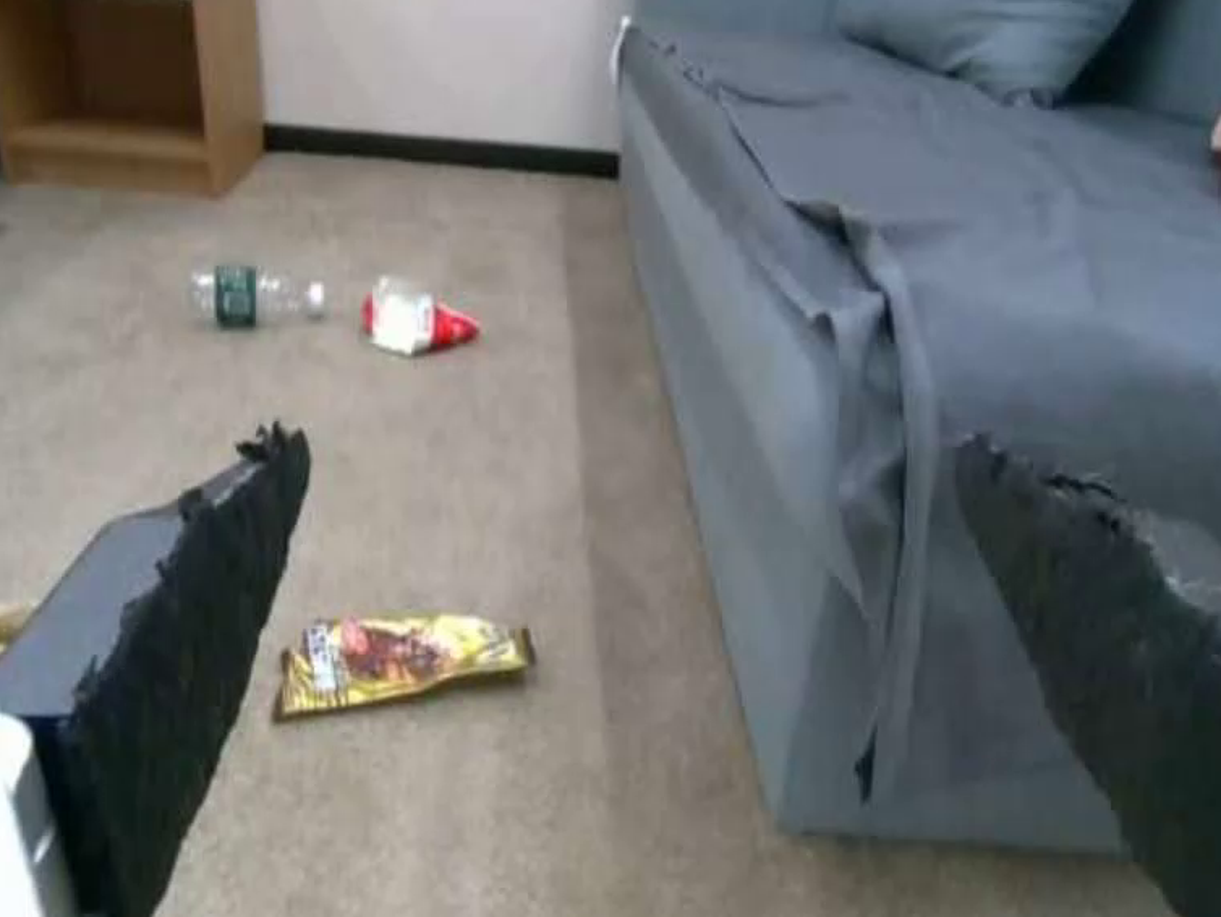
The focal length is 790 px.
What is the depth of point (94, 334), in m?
1.054
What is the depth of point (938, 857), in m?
0.558
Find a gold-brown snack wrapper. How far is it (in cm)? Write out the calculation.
Location: (348, 660)
Edge pixels: (283, 675), (524, 629)
Size in pixels = √((524 - 283)² + (675 - 629)²) = 245 px
Real size ≈ 19.6 cm
Depth = focal length · real size / size in pixels = 790 · 19.6 / 245 = 63.2 cm
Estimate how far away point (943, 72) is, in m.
1.129
